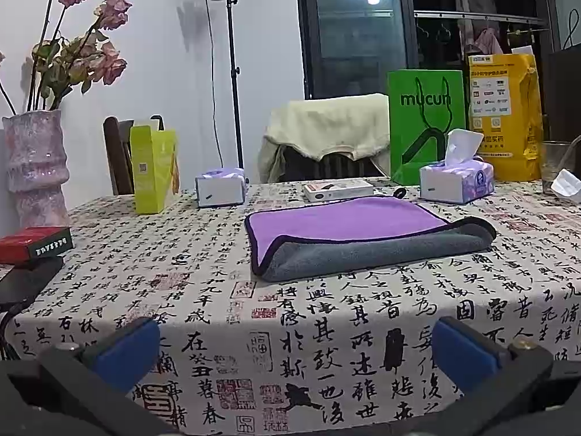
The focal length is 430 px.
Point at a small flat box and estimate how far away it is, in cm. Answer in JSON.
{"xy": [338, 189], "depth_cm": 88.9}
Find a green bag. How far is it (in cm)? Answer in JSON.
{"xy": [427, 125], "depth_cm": 96.4}
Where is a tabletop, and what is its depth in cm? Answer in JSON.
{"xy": [357, 309], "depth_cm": 37.3}
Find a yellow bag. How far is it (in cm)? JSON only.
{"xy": [509, 117], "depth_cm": 92.4}
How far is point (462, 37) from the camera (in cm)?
327.0
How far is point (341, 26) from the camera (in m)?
2.420
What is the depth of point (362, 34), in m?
2.432
